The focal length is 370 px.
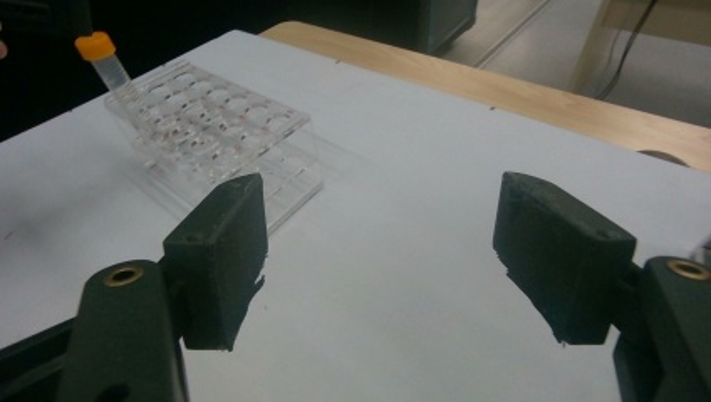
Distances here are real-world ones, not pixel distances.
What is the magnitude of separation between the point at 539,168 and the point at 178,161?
0.946 ft

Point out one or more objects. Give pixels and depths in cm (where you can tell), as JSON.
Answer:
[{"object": "clear rack", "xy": [208, 118]}, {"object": "tube", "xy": [101, 54], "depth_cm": 24.9}]

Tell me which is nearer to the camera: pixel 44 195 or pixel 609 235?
pixel 609 235

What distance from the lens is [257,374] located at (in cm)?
20.9

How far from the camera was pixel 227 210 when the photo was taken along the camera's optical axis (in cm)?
8.0

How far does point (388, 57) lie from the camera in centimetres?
49.5

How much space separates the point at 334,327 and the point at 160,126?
7.46 inches

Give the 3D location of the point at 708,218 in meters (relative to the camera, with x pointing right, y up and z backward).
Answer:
(0.252, -0.013, -0.258)

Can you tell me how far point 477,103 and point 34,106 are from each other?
22.18 inches

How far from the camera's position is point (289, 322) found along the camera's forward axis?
22.9cm

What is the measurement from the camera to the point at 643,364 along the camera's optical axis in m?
0.063

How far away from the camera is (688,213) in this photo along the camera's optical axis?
26.2 centimetres

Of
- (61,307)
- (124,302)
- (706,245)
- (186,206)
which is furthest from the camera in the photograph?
(186,206)

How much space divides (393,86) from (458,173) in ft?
0.498

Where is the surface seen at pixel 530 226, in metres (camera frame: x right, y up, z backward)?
(0.042, -0.006, -0.086)

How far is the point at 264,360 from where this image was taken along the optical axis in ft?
0.700

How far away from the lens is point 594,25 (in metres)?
1.266
